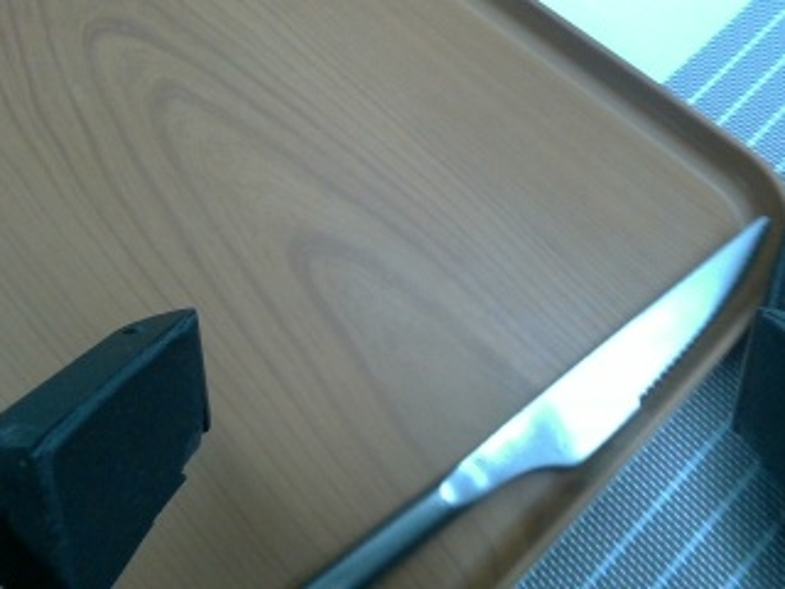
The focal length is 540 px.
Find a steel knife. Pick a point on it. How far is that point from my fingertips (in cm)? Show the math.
Where the fingertips would meet: at (460, 325), depth ~ 11.2 cm
Steel knife: at (585, 415), depth ~ 15.2 cm
Ahead = object depth - fingertip depth = 15.2 - 11.2 = 4.0 cm
Right of the fingertips ~ 3.9 cm
Down from the fingertips ~ 2.8 cm
Total distance = sqrt(ahead**2 + right**2 + down**2) = sqrt(4.0**2 + 3.9**2 + 2.8**2) = 6.2 cm
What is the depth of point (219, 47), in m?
0.209
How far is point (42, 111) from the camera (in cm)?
20.1
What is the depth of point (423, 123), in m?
0.192
